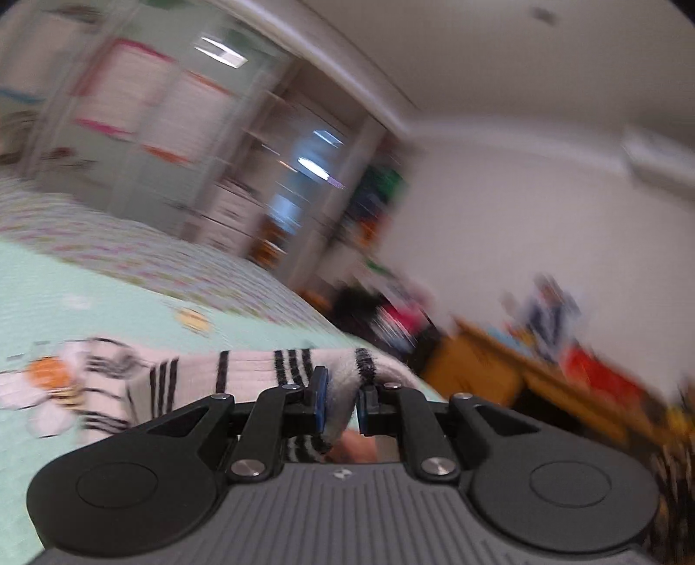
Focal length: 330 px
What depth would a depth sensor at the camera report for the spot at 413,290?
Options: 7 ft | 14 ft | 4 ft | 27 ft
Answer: 7 ft
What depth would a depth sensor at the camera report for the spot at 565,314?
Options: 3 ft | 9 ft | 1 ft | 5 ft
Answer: 5 ft
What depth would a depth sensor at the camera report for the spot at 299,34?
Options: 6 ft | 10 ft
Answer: 6 ft
